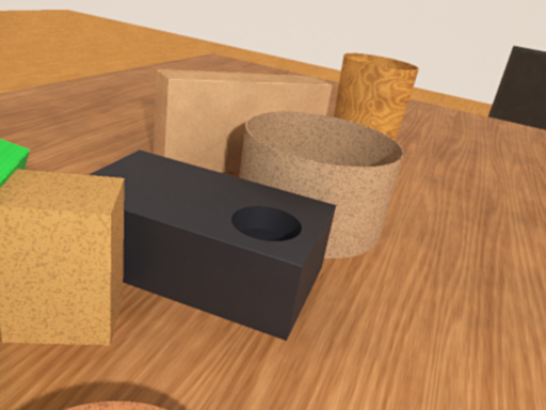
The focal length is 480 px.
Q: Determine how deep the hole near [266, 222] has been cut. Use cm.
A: Approx. 2 centimetres
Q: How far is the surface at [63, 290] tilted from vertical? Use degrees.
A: Approx. 0°
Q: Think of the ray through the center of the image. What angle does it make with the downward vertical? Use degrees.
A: Approx. 64°
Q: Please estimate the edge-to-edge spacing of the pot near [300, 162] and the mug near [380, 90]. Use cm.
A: Approx. 11 centimetres
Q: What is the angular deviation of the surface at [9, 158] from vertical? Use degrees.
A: Approx. 73°
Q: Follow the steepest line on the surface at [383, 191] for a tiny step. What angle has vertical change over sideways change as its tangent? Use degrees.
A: Approx. 89°
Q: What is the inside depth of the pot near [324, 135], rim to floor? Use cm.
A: Approx. 7 centimetres
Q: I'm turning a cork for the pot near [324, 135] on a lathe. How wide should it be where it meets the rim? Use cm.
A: Approx. 13 centimetres
